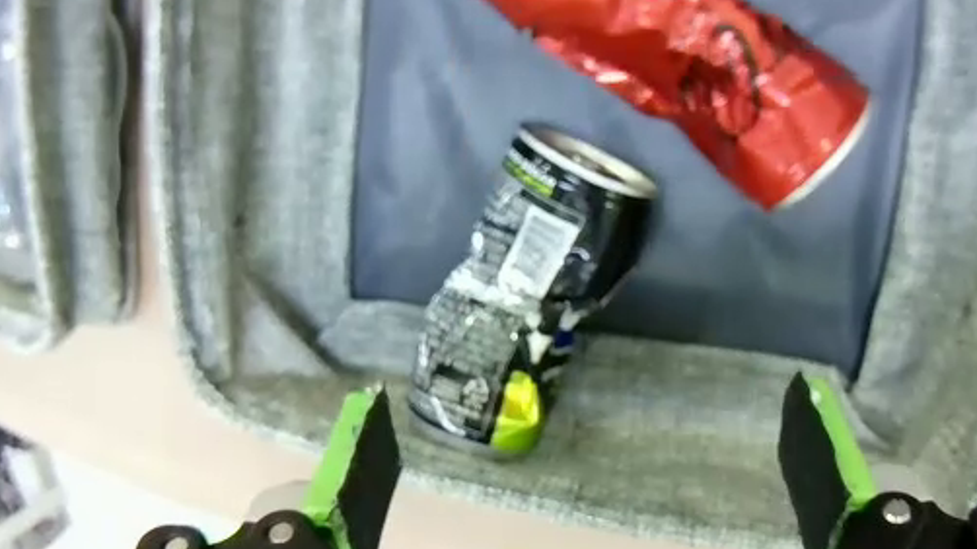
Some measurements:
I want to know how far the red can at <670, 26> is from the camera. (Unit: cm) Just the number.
19.4
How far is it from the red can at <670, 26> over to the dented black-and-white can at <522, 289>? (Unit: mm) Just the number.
94
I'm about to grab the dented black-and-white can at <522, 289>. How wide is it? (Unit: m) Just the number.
0.044
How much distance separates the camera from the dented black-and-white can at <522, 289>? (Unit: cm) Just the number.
22.8
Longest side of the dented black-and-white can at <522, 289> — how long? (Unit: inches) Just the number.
4.2
